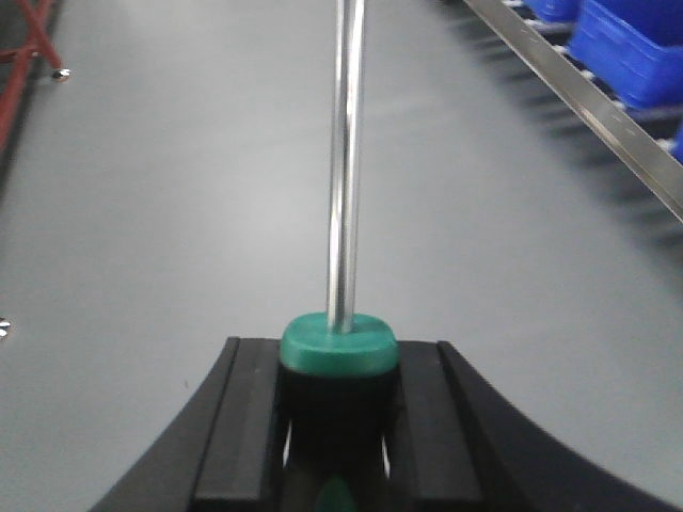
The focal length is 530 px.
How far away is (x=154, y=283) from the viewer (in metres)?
1.48

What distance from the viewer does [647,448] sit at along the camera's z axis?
113.1 centimetres

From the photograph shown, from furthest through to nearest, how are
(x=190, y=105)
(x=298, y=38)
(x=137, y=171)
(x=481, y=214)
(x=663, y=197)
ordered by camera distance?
1. (x=298, y=38)
2. (x=190, y=105)
3. (x=137, y=171)
4. (x=481, y=214)
5. (x=663, y=197)

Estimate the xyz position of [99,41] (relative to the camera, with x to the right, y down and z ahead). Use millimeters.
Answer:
(-1062, -860, 2336)

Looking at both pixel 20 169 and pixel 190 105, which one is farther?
pixel 190 105

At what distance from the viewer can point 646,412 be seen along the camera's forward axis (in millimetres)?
1180

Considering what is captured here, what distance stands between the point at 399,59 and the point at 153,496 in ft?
7.23

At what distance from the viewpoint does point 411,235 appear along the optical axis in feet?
5.07

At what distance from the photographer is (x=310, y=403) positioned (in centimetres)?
10.3

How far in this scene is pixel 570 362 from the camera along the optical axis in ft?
4.16

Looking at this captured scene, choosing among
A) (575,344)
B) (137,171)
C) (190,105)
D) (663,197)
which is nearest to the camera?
(663,197)

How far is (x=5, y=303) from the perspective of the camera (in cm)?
146.8

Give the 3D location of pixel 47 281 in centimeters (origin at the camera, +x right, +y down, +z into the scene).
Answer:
(-83.4, 12.5, 150.7)

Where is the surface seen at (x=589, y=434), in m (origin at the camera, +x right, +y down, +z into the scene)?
(0.536, 0.430, 1.158)

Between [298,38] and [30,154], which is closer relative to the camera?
[30,154]

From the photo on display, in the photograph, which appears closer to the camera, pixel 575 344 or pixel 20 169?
pixel 575 344

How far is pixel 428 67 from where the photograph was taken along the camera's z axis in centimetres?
207.2

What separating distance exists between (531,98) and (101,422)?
1682 millimetres

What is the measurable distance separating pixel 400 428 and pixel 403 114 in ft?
6.17

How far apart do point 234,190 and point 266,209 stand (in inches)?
5.62

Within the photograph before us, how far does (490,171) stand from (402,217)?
34.0 cm

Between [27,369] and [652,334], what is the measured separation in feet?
5.08

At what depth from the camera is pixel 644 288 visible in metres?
1.38
